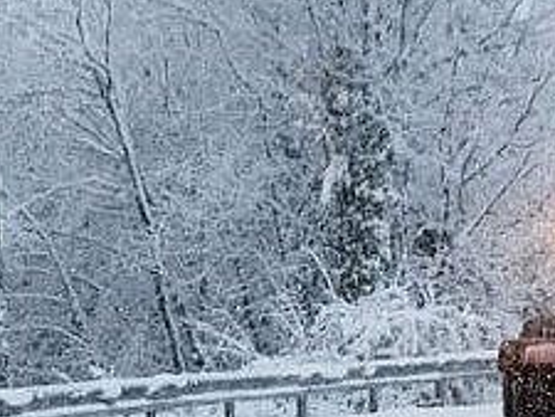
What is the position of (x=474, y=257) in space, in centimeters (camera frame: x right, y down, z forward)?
(298, 74, 2775)

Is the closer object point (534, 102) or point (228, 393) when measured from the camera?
point (228, 393)

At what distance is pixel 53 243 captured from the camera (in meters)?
30.8

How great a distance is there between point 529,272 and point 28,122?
8766 millimetres

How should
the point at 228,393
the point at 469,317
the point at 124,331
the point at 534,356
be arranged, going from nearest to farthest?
1. the point at 534,356
2. the point at 228,393
3. the point at 469,317
4. the point at 124,331

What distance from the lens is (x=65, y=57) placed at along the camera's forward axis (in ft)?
96.5

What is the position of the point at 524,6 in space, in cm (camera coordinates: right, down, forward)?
(377, -309, 2807)

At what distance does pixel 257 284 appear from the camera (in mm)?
29289

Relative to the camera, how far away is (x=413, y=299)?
26784mm

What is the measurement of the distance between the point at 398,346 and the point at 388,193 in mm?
2666

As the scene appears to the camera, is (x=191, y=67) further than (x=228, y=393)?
Yes

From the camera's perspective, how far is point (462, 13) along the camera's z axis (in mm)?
28110

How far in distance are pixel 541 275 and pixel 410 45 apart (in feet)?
13.2

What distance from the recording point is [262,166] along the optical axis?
28.8m

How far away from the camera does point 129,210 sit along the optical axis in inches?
1190

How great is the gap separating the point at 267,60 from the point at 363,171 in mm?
2432

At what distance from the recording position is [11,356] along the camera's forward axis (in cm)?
3171

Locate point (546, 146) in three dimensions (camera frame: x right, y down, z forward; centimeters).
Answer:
(406, -93, 2770)

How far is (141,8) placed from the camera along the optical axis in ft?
96.4

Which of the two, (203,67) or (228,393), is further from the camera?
(203,67)

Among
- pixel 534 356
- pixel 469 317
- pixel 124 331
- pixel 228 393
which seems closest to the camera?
pixel 534 356

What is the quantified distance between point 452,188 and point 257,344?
4029 mm

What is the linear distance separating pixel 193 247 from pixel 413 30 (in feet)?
16.1
